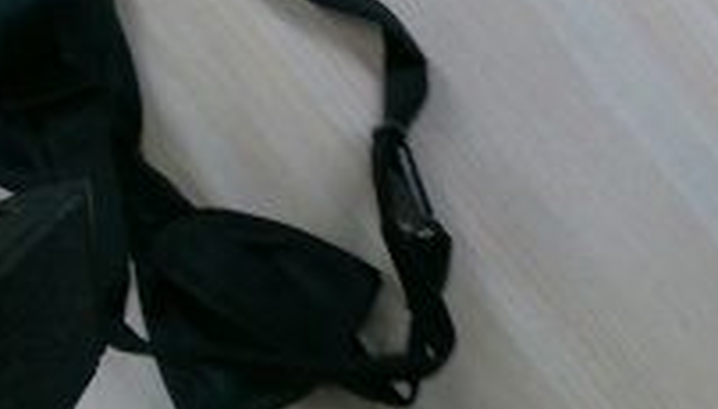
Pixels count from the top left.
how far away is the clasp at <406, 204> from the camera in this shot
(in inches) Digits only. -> 6.2
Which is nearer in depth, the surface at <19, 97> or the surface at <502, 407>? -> surface at <19, 97>
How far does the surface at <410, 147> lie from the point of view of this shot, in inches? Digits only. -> 6.2
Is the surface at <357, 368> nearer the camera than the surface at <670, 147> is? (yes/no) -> Yes
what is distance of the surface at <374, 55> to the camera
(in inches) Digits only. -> 6.7
